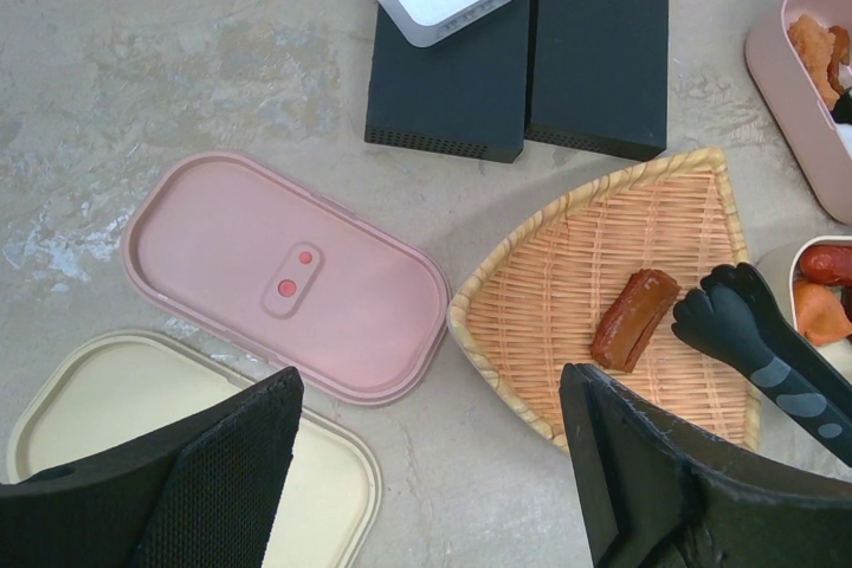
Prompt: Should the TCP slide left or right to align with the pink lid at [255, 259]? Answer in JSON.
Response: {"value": "left"}

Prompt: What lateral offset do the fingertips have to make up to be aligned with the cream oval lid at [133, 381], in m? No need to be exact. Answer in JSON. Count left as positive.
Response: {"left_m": 0.17}

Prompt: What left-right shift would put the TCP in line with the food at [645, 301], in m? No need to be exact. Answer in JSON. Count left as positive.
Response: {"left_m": -0.12}

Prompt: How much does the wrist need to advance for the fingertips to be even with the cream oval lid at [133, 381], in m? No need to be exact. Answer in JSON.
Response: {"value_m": 0.07}

